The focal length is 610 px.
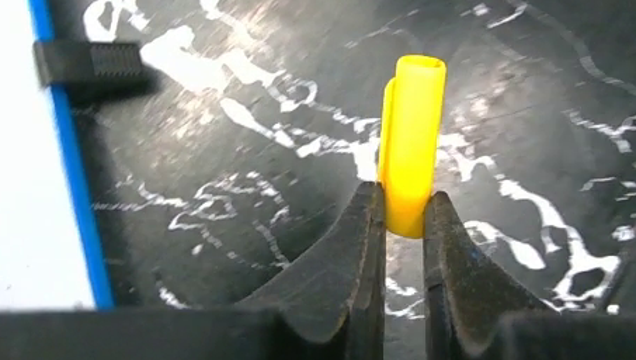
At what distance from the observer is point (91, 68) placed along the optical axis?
0.19m

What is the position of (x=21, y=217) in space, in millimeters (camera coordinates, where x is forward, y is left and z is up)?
(178, 78, -9)

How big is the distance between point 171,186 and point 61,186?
1.50 inches

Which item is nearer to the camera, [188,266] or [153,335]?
[153,335]

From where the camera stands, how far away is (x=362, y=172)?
22.3 centimetres

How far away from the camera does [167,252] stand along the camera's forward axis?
8.61 inches

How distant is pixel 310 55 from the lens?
22.1 centimetres

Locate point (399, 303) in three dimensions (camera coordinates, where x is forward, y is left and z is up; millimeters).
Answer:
(224, -30, -45)

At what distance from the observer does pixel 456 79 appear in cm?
22.5

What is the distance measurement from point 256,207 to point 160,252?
0.04m

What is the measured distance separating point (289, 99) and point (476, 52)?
0.241 ft

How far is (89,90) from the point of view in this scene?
0.705 feet

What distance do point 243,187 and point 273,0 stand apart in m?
0.07

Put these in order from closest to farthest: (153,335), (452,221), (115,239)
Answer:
(153,335) < (452,221) < (115,239)

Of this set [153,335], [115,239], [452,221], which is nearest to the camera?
[153,335]

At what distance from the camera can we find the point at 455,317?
7.3 cm

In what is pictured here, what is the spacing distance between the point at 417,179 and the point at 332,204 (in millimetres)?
89

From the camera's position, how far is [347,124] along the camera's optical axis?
22.2cm

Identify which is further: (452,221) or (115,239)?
(115,239)

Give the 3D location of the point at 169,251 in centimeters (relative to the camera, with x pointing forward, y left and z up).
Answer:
(21.9, 4.9, -2.3)

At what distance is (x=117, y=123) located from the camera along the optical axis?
21.7cm

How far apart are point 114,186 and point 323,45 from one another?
86 millimetres
